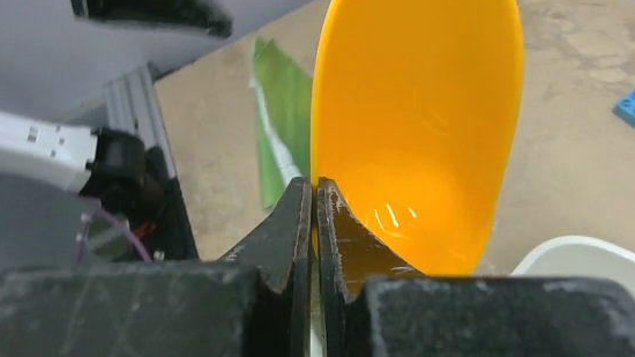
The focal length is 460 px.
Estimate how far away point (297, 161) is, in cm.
29.9
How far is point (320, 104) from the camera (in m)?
0.130
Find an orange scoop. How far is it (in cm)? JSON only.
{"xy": [419, 76], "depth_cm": 13.6}
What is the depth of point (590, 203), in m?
0.509
